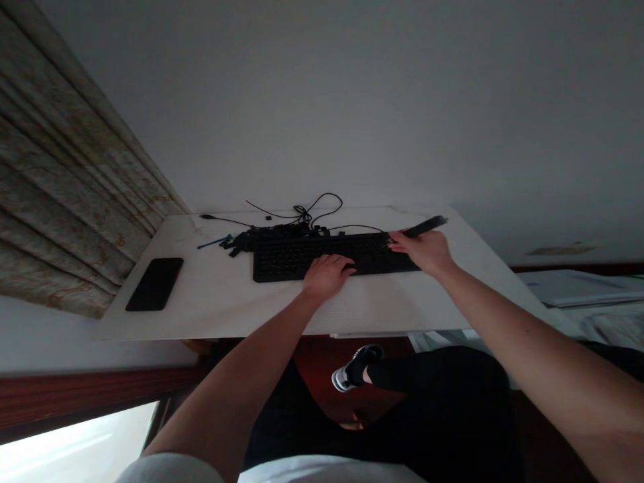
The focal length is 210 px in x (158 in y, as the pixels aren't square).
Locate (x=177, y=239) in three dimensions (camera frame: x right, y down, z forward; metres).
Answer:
(-0.388, -0.006, 0.516)

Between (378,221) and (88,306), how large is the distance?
0.711 metres

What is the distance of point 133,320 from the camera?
1.221ft

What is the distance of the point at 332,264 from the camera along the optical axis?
43.7 cm

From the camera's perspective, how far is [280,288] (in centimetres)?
45.6

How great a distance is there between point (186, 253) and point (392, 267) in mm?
499

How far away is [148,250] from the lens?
0.488m

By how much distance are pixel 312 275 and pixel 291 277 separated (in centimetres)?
6.8

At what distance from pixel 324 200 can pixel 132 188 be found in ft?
1.562

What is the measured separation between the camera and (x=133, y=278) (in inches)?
17.02

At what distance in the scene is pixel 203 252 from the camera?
0.501 metres

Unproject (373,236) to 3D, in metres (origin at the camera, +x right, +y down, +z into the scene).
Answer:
(0.128, -0.018, 0.566)

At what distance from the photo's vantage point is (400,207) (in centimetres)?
63.8

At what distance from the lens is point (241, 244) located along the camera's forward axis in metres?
0.523

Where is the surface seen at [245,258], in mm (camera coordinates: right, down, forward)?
(-193, 55, 501)

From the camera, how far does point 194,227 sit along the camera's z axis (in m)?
0.544
